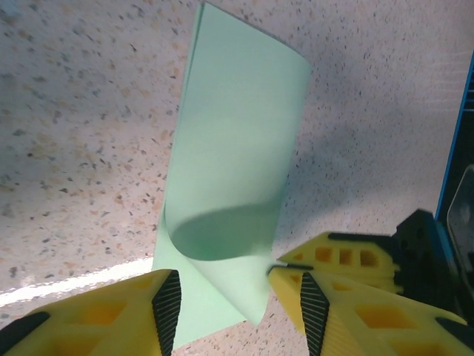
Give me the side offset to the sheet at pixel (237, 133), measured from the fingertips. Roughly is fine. 3 millimeters left
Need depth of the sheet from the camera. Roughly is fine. around 174 millimeters
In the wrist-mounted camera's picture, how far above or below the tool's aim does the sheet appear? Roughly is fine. 17 millimeters up
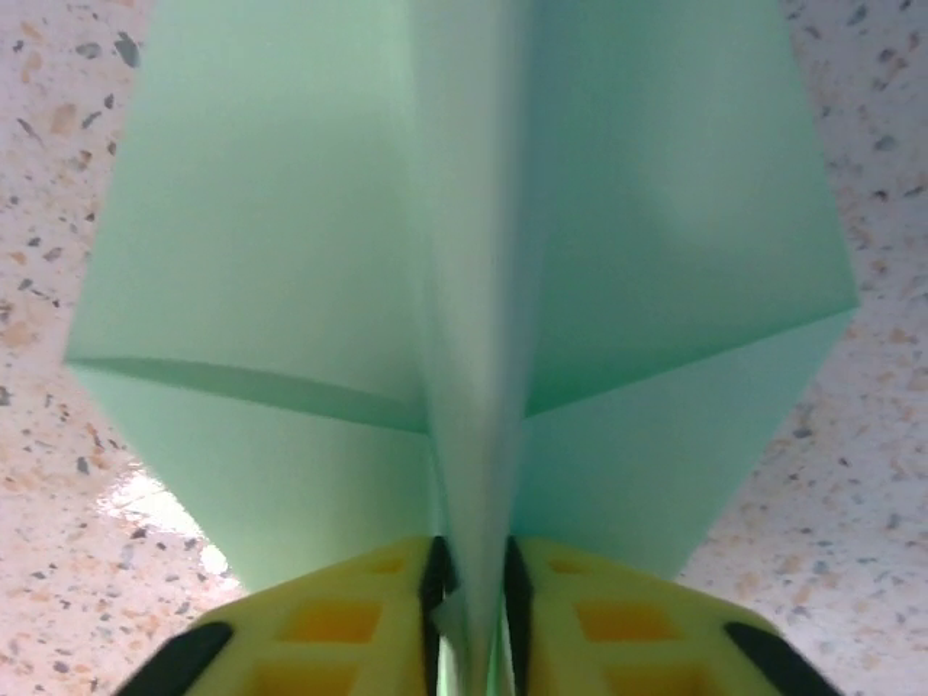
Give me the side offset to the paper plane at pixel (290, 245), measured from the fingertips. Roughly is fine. 29 millimeters left
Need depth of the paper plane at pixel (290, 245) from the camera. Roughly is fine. around 90 millimeters
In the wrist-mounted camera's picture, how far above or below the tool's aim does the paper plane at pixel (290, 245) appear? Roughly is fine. 48 millimeters up
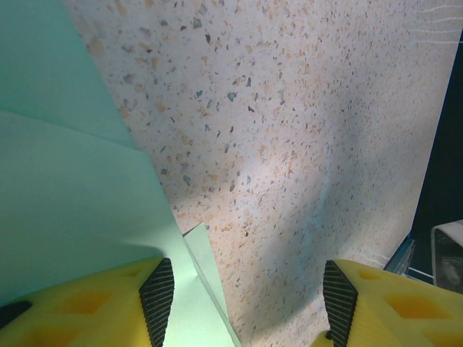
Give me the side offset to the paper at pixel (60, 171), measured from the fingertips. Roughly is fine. 43 millimeters left
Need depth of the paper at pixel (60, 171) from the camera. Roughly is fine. around 67 millimeters
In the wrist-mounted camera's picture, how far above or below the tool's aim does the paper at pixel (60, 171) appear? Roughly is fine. 40 millimeters up
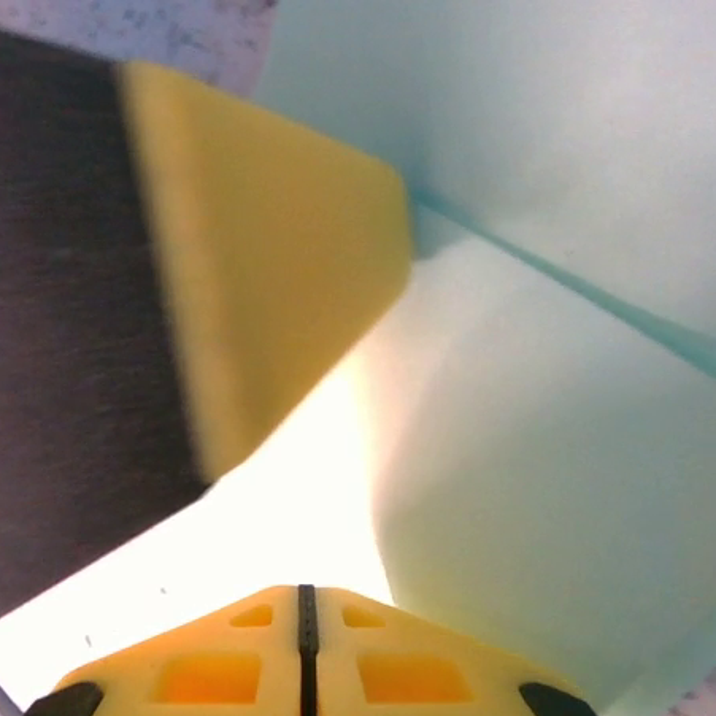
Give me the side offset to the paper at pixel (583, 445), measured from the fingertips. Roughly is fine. 35 millimeters right
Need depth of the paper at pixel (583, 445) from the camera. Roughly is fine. around 79 millimeters
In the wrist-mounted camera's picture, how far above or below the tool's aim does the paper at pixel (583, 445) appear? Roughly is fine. 30 millimeters up
